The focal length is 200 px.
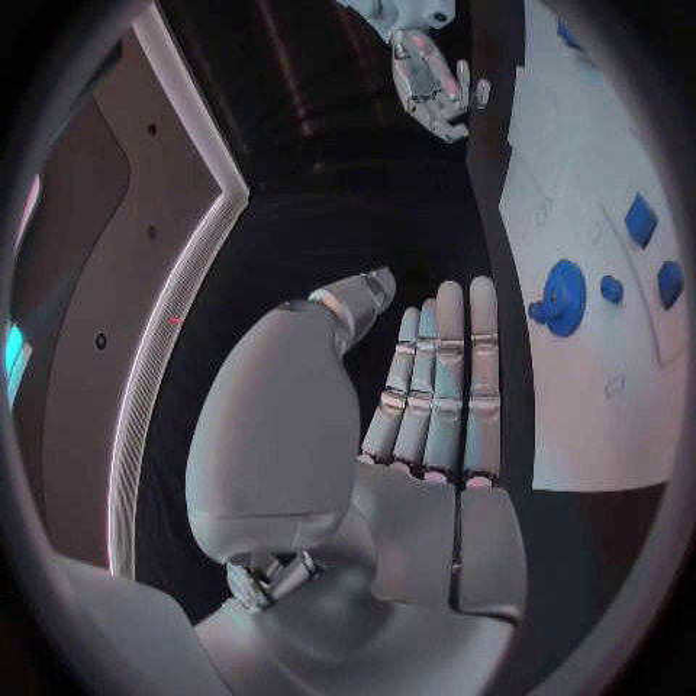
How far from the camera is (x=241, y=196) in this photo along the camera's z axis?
1245 mm

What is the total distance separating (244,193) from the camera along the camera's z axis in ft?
4.128

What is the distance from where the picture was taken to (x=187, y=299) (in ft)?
3.322

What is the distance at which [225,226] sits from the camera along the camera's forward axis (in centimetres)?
117.8

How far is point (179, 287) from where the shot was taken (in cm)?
96.1

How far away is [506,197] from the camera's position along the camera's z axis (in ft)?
0.859

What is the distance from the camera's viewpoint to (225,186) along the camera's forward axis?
1.139m

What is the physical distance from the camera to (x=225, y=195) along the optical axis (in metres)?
1.154

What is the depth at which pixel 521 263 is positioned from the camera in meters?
0.235
